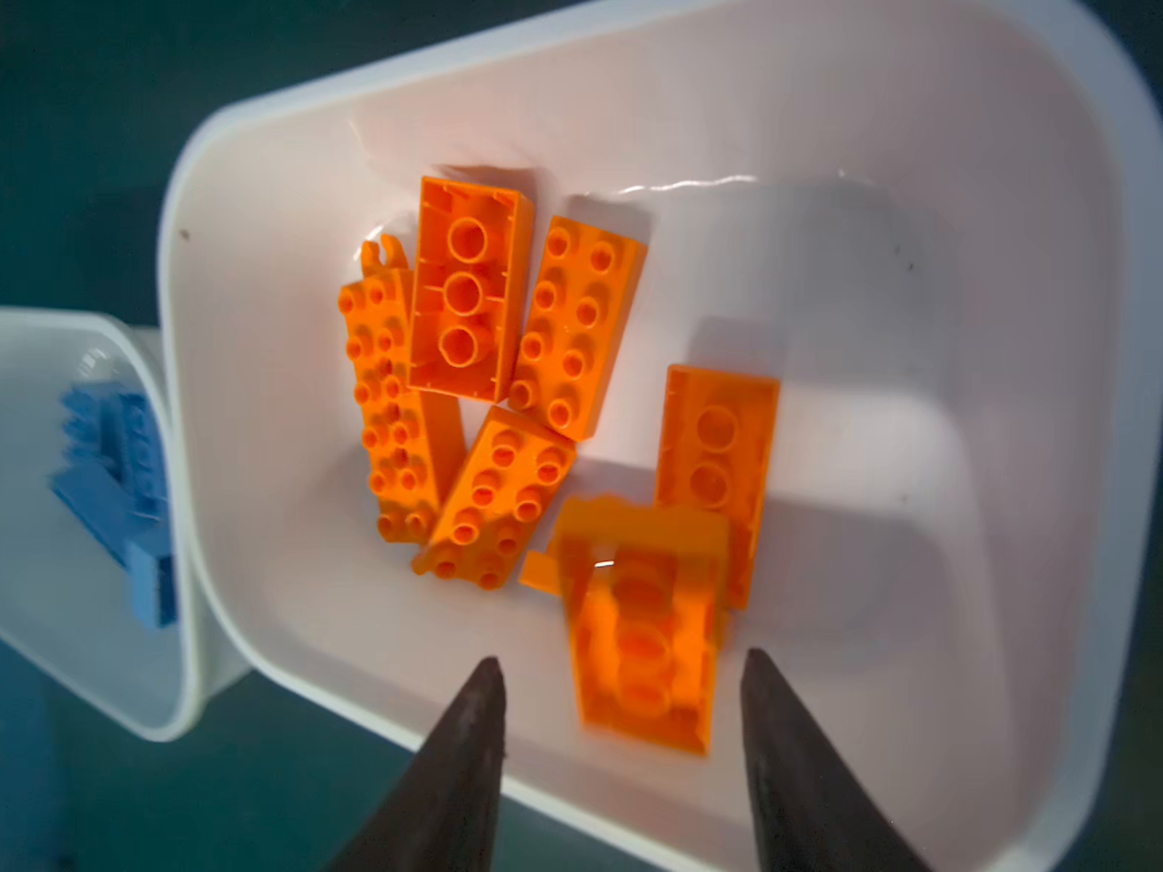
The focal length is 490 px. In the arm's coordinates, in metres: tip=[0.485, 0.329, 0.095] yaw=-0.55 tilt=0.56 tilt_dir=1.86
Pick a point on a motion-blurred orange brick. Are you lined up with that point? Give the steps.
Motion-blurred orange brick: pixel (640, 642)
Where the gripper would land: (656, 629)
Gap right in the picture: about -0.004 m
Gap up in the picture: about -0.005 m
Picture right, in the arm's axes = (cos(yaw), sin(yaw)) = (cos(-0.55), sin(-0.55)) = (0.853, -0.523)
Picture up, in the arm's axes = (-sin(yaw), cos(yaw)) = (0.523, 0.853)
Move = gap right * picture right + gap up * picture up = -0.004 * (0.853, -0.523) + (-0.005) * (0.523, 0.853) = (-0.006, -0.002) m
Target = tip + move = (0.485, 0.329) + (-0.006, -0.002) = (0.479, 0.327) m
Length of the move = sqrt((-0.006)^2 + (-0.002)^2) = 0.006 m
Lined up (within 0.02 m)? 0.006 < 0.02, so yes
